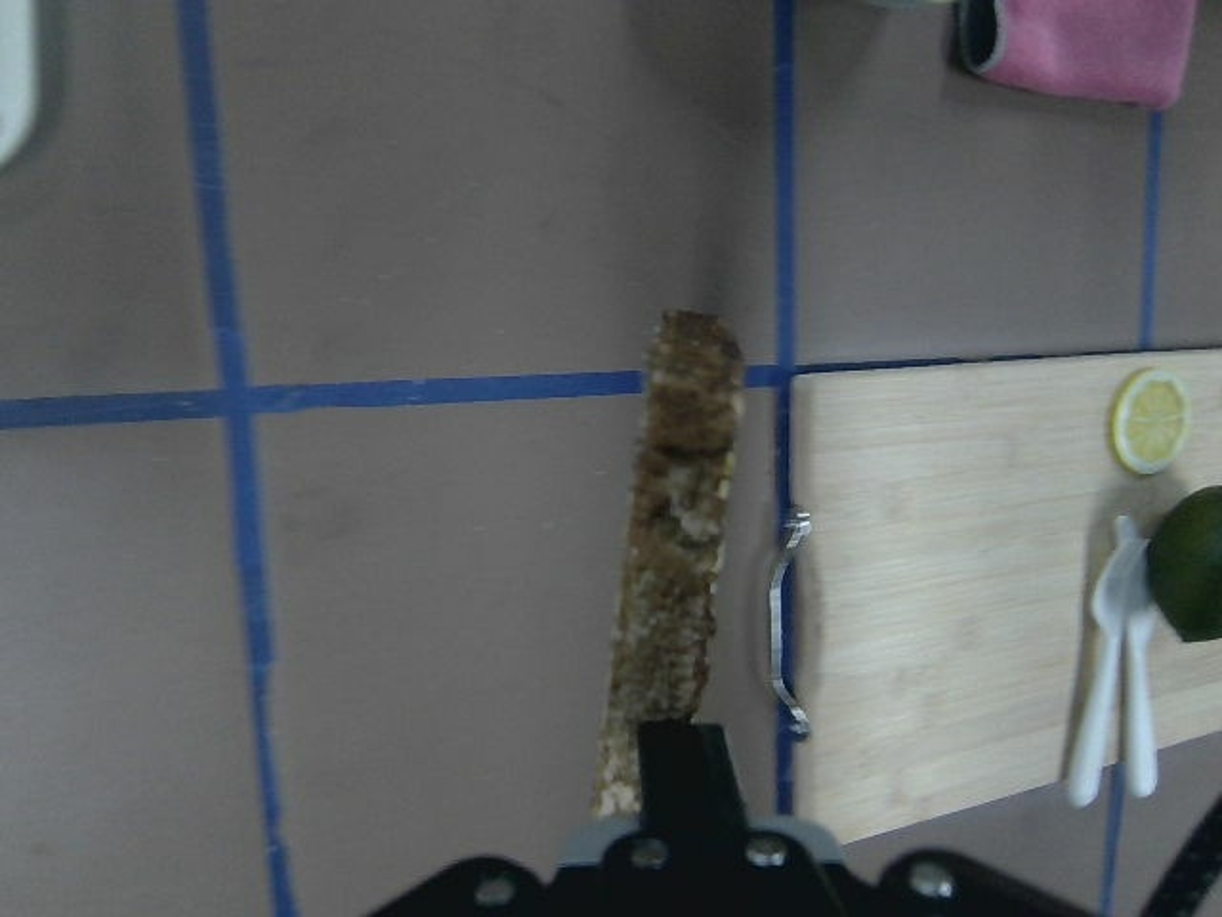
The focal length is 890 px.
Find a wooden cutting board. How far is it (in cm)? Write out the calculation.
Pixel: (961, 488)
Endpoints: (1008, 362), (1008, 793)
Apparent size = 793 - 362 = 431 px
Physical size ≈ 23.5 cm
Depth = focal length · physical size / apparent size = 890 · 23.5 / 431 = 48.5 cm
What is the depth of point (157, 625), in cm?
32.4
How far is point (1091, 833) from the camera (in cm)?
52.6
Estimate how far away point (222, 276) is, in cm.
31.6
